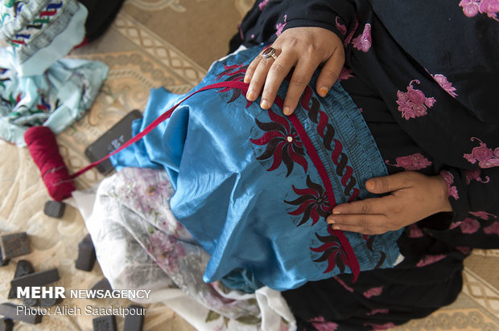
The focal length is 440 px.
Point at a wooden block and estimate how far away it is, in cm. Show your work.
Position in the image: (35, 279)
Edge pixels: (10, 284), (58, 274)
Apparent size = sqrt((58 - 10)**2 + (284 - 274)**2) = 49 px
Real size ~ 8.6 cm
Depth = focal length * real size / apparent size = 440 * 8.6 / 49 = 77.2 cm
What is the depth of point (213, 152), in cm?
57.9
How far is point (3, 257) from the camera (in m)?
0.802
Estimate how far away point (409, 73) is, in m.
0.563
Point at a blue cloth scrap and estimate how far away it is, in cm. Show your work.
Position in the image: (264, 180)
Edge pixels: (148, 105), (394, 262)
Apparent size = sqrt((394 - 148)**2 + (262 - 105)**2) = 292 px
Real size ~ 39.2 cm
Depth = focal length * real size / apparent size = 440 * 39.2 / 292 = 59.1 cm
